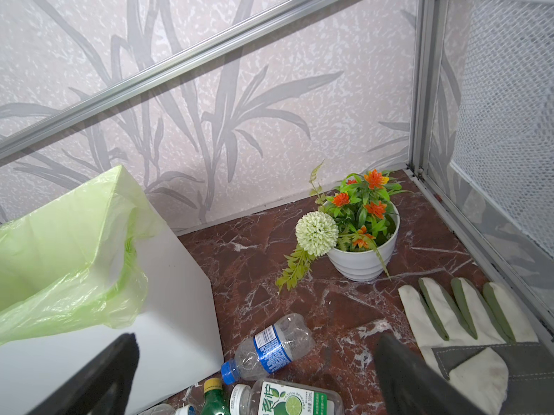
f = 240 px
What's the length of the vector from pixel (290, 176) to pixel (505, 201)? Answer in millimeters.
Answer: approx. 450 mm
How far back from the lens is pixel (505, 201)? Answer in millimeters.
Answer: approx. 264 mm
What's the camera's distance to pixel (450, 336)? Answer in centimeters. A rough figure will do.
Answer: approx. 37 cm
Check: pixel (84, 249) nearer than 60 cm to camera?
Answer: yes
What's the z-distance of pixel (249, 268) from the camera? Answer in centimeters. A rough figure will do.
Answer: approx. 56 cm
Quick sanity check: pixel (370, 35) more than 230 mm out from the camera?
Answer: yes
